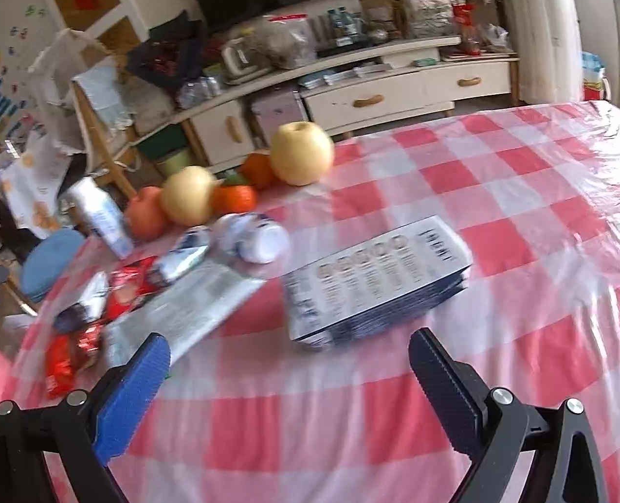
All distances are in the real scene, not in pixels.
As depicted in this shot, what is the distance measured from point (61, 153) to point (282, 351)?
151.7 cm

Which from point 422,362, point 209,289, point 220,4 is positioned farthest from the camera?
point 220,4

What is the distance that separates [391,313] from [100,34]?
1967mm

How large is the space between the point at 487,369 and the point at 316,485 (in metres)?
0.128

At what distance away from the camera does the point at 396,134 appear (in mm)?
403

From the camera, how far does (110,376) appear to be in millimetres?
72

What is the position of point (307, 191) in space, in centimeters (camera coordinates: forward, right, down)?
(35.9, -0.2, -7.3)

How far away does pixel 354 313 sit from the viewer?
0.186 m

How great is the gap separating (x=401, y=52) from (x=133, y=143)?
1455 millimetres

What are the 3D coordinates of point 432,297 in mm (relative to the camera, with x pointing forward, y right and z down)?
(184, 81, 30)

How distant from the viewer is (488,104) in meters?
1.258

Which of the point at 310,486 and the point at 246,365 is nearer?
the point at 310,486

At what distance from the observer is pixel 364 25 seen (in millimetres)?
1143

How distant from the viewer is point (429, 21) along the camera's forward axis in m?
0.978

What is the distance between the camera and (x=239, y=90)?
1169mm

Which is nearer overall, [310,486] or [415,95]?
[310,486]

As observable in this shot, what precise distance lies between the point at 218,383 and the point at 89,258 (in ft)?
1.366

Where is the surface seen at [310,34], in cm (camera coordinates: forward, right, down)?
(104.8, 2.1, -94.5)

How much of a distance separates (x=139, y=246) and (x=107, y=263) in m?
0.072

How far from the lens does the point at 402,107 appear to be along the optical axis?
124.2 centimetres

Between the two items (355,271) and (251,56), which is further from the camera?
(251,56)

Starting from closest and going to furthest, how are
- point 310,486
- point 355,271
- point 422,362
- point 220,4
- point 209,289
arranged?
point 422,362, point 310,486, point 355,271, point 209,289, point 220,4

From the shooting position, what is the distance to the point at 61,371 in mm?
232
